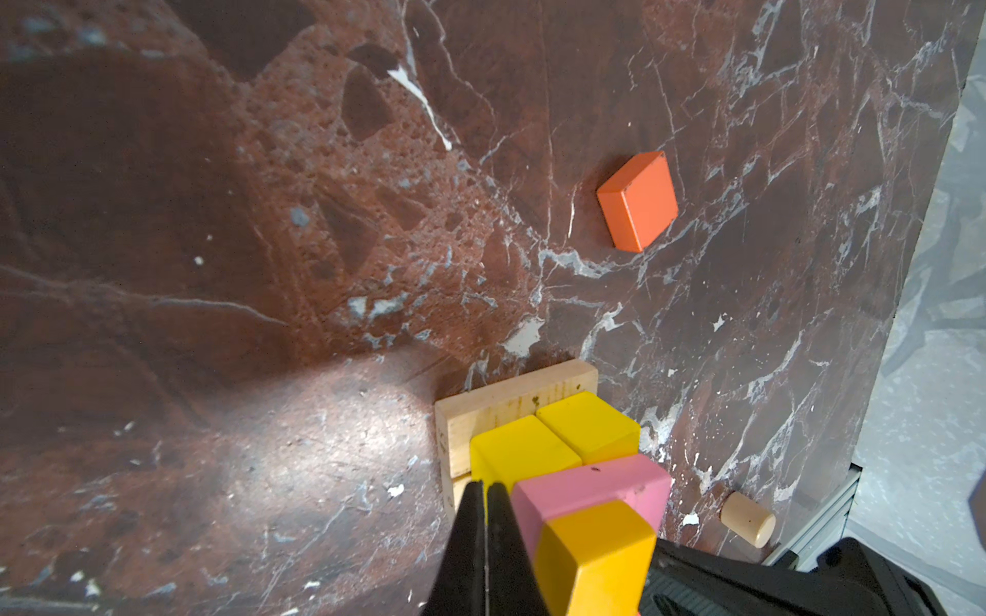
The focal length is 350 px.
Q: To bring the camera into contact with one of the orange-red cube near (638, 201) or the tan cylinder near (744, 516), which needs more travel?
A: the tan cylinder
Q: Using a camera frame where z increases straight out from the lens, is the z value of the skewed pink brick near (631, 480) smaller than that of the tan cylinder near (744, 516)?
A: yes
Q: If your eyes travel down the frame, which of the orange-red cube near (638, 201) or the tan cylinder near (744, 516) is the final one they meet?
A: the tan cylinder
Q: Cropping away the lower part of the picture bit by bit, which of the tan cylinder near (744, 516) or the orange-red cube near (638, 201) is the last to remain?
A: the orange-red cube
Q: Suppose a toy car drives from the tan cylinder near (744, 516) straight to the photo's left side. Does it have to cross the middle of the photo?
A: yes
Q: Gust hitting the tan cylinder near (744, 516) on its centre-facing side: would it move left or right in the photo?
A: right
